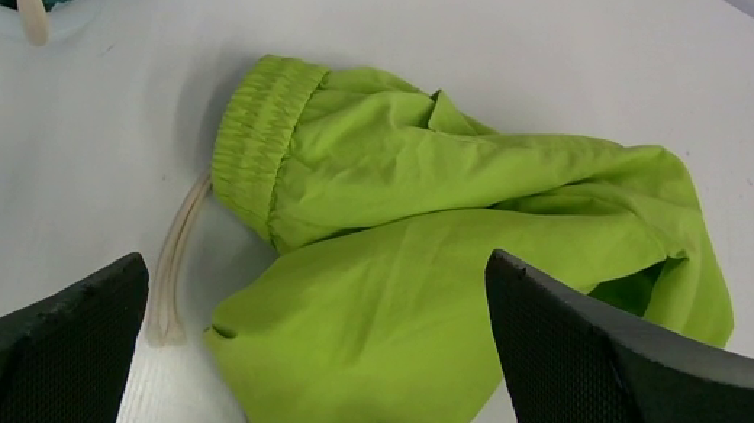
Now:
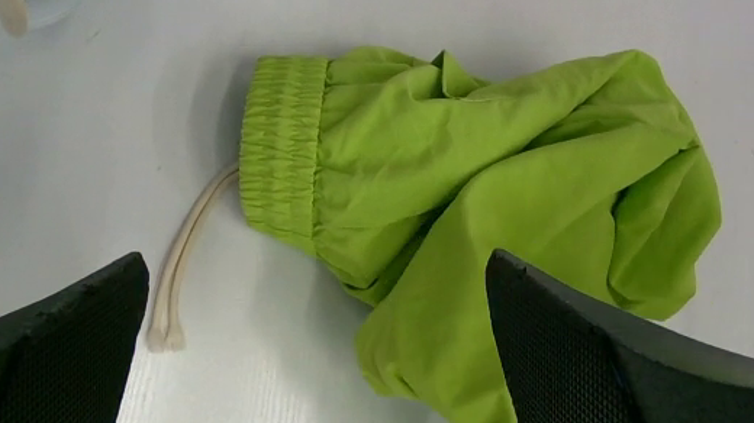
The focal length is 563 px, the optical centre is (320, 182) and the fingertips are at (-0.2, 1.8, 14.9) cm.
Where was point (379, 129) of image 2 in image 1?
[351, 134]
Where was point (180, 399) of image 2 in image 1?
[178, 397]
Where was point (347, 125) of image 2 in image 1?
[324, 123]
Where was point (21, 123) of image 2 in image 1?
[34, 129]
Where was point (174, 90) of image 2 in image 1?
[177, 100]
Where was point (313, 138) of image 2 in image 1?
[290, 127]
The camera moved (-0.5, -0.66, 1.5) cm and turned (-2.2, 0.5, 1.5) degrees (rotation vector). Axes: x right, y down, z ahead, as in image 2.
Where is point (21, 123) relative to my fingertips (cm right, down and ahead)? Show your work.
Same point in image 1: (34, 129)
Lens distortion: small
Without the rotation = (34, 129) rotated by (2.2, -0.5, -1.5) degrees = (25, 114)
Parallax in y = 114 - 123 = -9 px, too small to triangulate
Depth by eye ≈ 33.8 cm
Right of the camera ≈ -18.1 cm
Down from the camera ≈ -3.5 cm
Offset = (right, down, depth) - fingertips = (-18.1, -3.5, 33.8) - (-0.2, 1.8, 14.9) = (-17.9, -5.3, 18.9) cm
Is that point where the fingertips would close? no
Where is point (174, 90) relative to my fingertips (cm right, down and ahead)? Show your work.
Same point in image 1: (177, 100)
Lens distortion: small
Without the rotation = (177, 100) rotated by (2.2, -0.5, -1.5) degrees = (168, 81)
Parallax in y = 81 - 90 = -9 px, too small to triangulate
Depth by eye ≈ 38.0 cm
Right of the camera = (x - centre x) · depth / focal length = (174 - 320) · 38.0 / 563 = -9.9 cm
Down from the camera = (y - centre y) · depth / focal length = (90 - 182) · 38.0 / 563 = -6.2 cm
Offset = (right, down, depth) - fingertips = (-9.9, -6.2, 38.0) - (-0.2, 1.8, 14.9) = (-9.7, -8.0, 23.1) cm
Is that point where the fingertips would close? no
